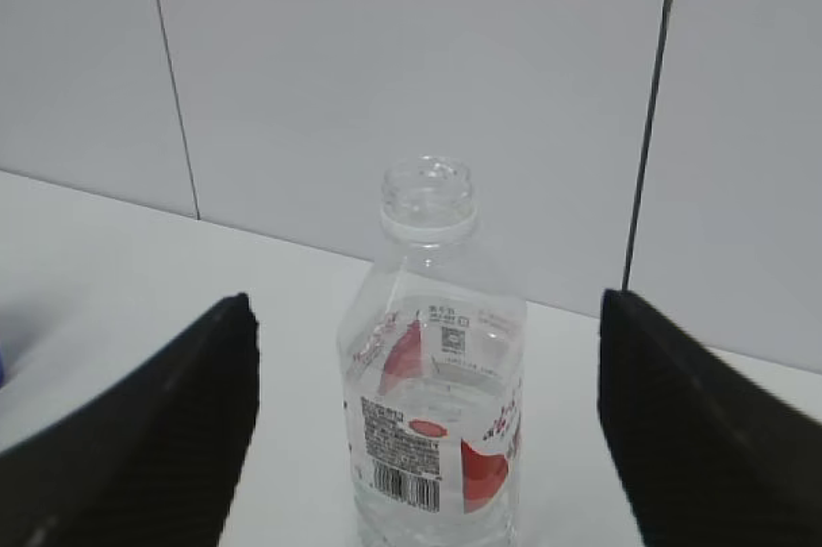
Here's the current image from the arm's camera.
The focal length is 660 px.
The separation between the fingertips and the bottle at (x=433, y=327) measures 4.1 in.
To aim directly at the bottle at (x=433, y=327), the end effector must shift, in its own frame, down.
